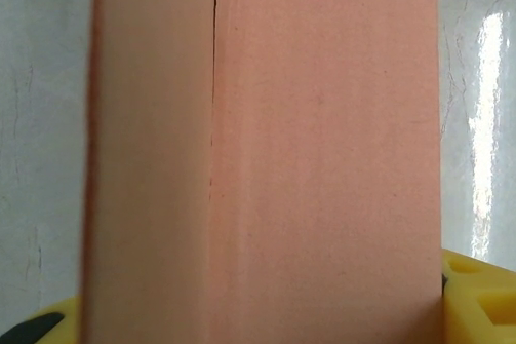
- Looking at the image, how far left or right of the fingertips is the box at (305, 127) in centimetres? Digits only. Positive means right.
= -0.3
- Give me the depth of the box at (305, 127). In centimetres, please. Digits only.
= 6.8
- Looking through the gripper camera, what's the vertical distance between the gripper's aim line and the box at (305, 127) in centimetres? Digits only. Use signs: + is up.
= +4.1
